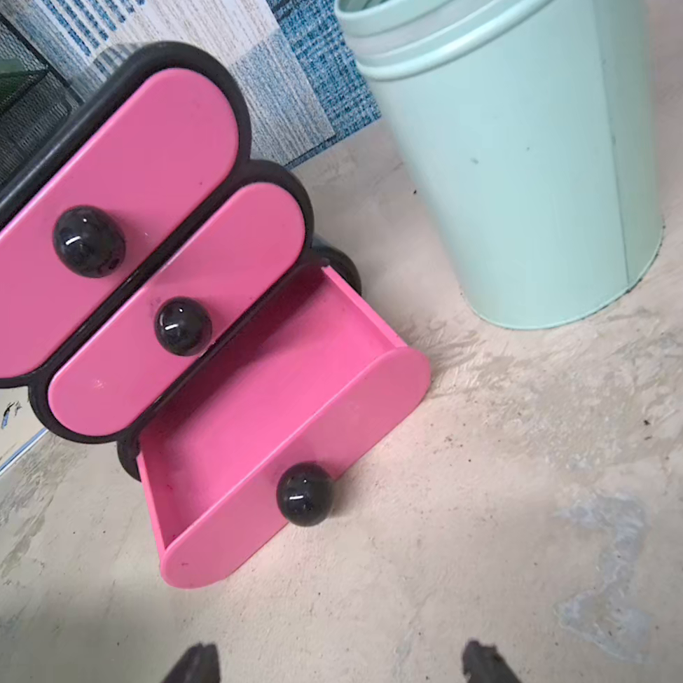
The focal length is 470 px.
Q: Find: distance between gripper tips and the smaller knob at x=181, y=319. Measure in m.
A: 0.204 m
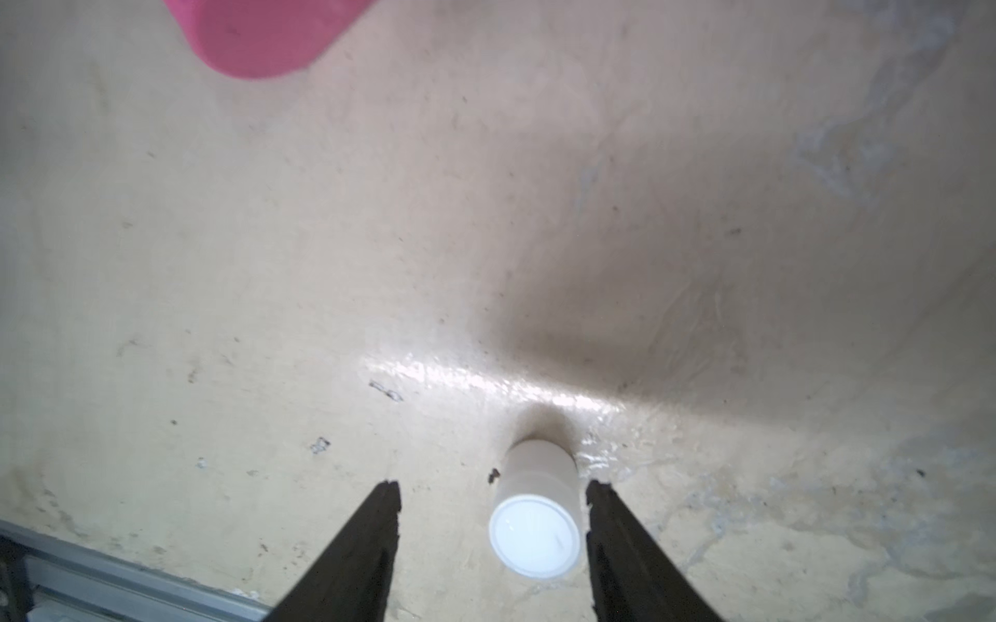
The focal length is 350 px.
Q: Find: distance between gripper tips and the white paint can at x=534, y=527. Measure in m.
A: 0.039 m
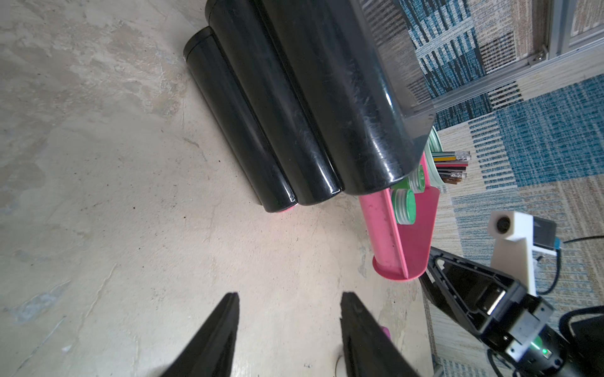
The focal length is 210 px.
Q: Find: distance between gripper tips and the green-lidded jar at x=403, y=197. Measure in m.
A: 0.165 m
